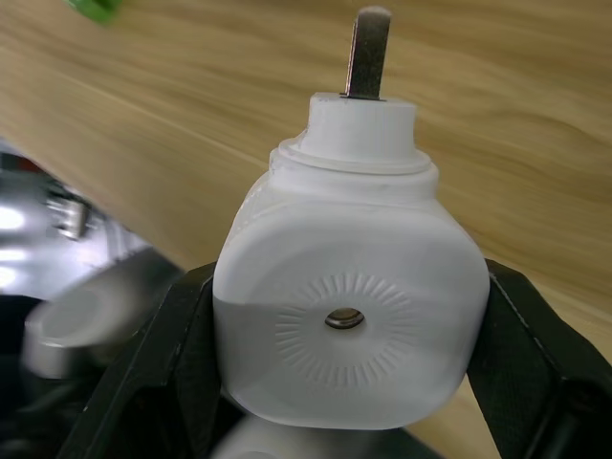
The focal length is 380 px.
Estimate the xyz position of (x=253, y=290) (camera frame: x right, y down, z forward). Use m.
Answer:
(-0.010, 0.012, 0.072)

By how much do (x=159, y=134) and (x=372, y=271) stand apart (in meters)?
0.307

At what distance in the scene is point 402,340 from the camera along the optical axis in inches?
3.08

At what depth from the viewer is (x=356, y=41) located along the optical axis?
71mm

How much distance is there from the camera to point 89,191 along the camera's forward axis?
379 mm

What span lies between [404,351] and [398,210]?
0.104 feet

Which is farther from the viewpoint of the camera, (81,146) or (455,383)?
(81,146)

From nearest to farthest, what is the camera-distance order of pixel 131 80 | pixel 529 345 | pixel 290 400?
pixel 529 345 < pixel 290 400 < pixel 131 80

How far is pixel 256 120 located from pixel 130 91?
16.5 cm

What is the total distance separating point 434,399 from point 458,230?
1.59 inches

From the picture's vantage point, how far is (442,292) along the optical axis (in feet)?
0.237

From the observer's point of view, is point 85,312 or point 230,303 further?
point 85,312

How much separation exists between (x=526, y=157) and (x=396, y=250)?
152mm

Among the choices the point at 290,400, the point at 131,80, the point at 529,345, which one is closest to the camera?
the point at 529,345

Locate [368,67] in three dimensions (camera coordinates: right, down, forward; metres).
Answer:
(0.012, -0.032, 0.073)

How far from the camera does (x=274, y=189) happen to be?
7.5 cm

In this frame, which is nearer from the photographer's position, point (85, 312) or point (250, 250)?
point (250, 250)

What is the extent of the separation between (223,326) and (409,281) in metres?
0.039

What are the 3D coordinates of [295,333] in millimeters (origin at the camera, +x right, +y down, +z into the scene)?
(-2, 21, 77)

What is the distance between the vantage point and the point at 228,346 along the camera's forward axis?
0.078 meters

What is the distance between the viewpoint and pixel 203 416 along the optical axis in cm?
6.9

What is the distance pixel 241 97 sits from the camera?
280mm

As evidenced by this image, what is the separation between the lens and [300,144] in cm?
7.5
